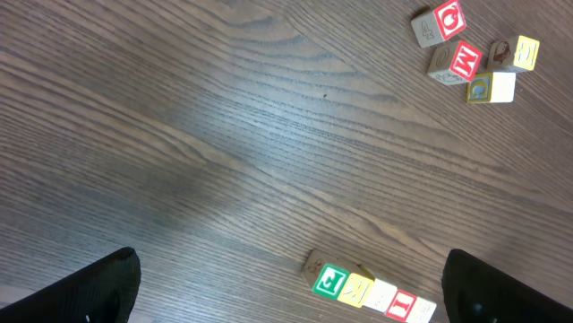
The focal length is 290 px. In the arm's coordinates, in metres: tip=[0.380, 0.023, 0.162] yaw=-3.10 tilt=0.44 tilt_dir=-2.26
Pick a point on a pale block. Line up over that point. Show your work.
Pale block: at (454, 64)
Going straight down, the gripper lands at: (229, 176)
Offset right in the image ≈ 0.208 m
Offset up in the image ≈ 0.103 m
Image right, in the arm's axes = (cos(yaw), sin(yaw)) = (cos(-3.10), sin(-3.10)) = (-0.999, -0.042)
Image up, in the arm's axes = (-sin(yaw), cos(yaw)) = (0.042, -0.999)
Move = offset right * image right + offset up * image up = 0.208 * (-0.999, -0.042) + 0.103 * (0.042, -0.999) = (-0.203, -0.112) m
Target = tip + move = (0.380, 0.023) + (-0.203, -0.112) = (0.177, -0.089) m
Length of the move = sqrt((-0.203)^2 + (-0.112)^2) = 0.232 m
Lined up before moving (within 0.02 m)? 0.232 >= 0.02, so no
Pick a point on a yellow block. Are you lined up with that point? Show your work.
Yellow block: at (353, 296)
Going straight down, the gripper lands at: (229, 176)
Offset right in the image ≈ 0.111 m
Offset up in the image ≈ -0.117 m
Image right, in the arm's axes = (cos(yaw), sin(yaw)) = (cos(-3.10), sin(-3.10)) = (-0.999, -0.042)
Image up, in the arm's axes = (-sin(yaw), cos(yaw)) = (0.042, -0.999)
Move = offset right * image right + offset up * image up = 0.111 * (-0.999, -0.042) + (-0.117) * (0.042, -0.999) = (-0.116, 0.112) m
Target = tip + move = (0.380, 0.023) + (-0.116, 0.112) = (0.264, 0.135) m
Length of the move = sqrt((-0.116)^2 + 0.112^2) = 0.161 m
Lined up (within 0.02 m)? 0.161 >= 0.02, so no
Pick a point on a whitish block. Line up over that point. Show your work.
Whitish block: at (492, 85)
Going straight down, the gripper lands at: (229, 176)
Offset right in the image ≈ 0.260 m
Offset up in the image ≈ 0.086 m
Image right, in the arm's axes = (cos(yaw), sin(yaw)) = (cos(-3.10), sin(-3.10)) = (-0.999, -0.042)
Image up, in the arm's axes = (-sin(yaw), cos(yaw)) = (0.042, -0.999)
Move = offset right * image right + offset up * image up = 0.260 * (-0.999, -0.042) + 0.086 * (0.042, -0.999) = (-0.256, -0.097) m
Target = tip + move = (0.380, 0.023) + (-0.256, -0.097) = (0.124, -0.074) m
Length of the move = sqrt((-0.256)^2 + (-0.097)^2) = 0.274 m
Lined up before moving (within 0.02 m)? 0.274 >= 0.02, so no
